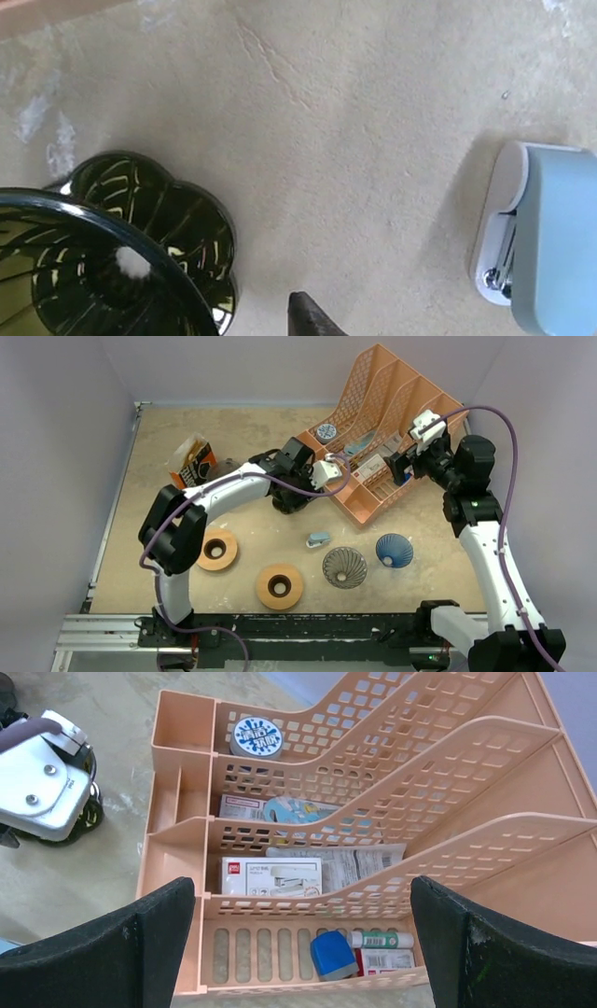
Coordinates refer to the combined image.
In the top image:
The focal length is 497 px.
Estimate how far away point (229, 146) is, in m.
0.20
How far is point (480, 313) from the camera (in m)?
0.21
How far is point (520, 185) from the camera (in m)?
0.17
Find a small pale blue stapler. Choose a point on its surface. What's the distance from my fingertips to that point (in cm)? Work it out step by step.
Where the fingertips would meet: pixel (227, 303), depth ≈ 14.8 cm
Small pale blue stapler: pixel (548, 242), depth ≈ 15.5 cm
Ahead = object depth - fingertip depth = 15.5 - 14.8 = 0.7 cm
Right of the fingertips ≈ 10.1 cm
Down from the fingertips ≈ -1.8 cm
Total distance = sqrt(ahead^2 + right^2 + down^2) = sqrt(0.7^2 + 10.1^2 + (-1.8)^2) = 10.3 cm
